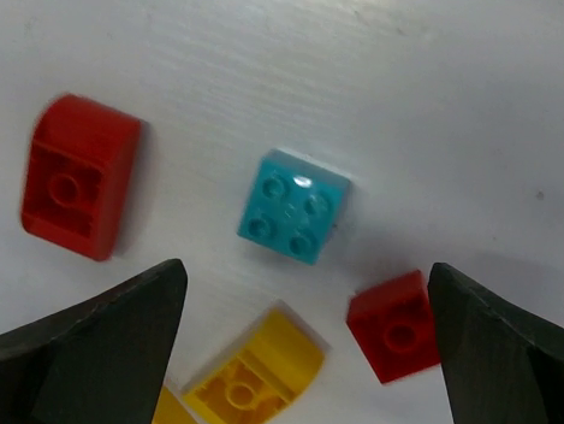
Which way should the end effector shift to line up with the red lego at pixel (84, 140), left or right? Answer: left
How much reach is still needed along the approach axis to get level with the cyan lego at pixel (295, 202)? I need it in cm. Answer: 3.0 cm
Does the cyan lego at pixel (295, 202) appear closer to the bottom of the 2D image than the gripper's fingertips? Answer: no
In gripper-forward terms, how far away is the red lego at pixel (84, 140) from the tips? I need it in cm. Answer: 4.9 cm
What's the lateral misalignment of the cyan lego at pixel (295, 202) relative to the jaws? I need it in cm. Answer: left by 0.5 cm
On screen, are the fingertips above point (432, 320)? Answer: yes
